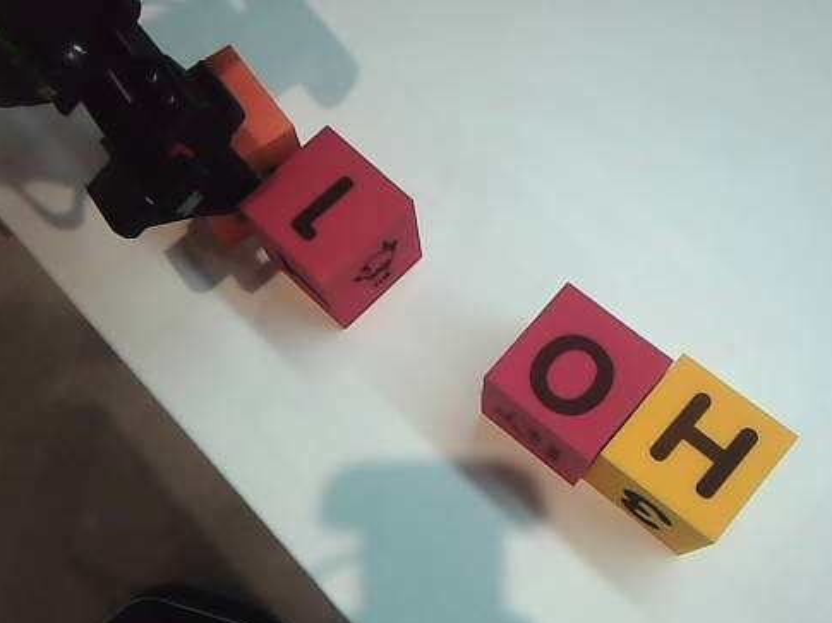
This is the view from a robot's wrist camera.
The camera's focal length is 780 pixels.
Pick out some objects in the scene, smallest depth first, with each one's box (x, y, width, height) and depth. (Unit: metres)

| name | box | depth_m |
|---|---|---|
| yellow letter block | [585, 355, 211, 198] | 0.277 |
| red letter block | [482, 285, 189, 199] | 0.286 |
| red letter block | [242, 127, 178, 199] | 0.307 |

